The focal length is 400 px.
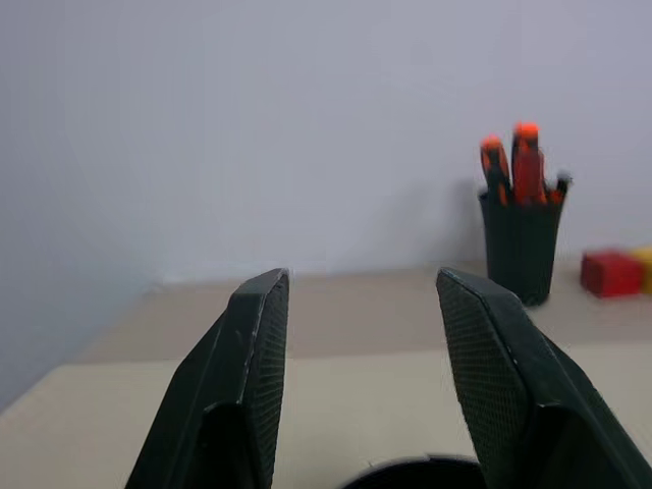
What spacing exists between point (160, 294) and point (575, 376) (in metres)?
0.602

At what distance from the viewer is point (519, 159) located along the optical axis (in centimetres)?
40.5

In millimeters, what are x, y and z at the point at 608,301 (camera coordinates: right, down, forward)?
(306, 59, 433)

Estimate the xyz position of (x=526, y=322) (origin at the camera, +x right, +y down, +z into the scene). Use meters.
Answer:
(0.035, 0.013, 0.070)

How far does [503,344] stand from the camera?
6.6cm

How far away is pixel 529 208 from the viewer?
413 mm

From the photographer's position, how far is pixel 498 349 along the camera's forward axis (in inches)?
2.59

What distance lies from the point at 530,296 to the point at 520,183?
128mm

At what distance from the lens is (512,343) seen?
2.57 inches

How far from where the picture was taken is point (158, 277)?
0.607 metres

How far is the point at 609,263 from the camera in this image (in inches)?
17.04

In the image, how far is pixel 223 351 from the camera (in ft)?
0.216

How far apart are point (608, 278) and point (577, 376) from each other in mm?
458

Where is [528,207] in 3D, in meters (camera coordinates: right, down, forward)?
(0.208, -0.040, 0.412)

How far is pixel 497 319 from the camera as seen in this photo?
70 mm

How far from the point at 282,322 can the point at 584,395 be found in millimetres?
58
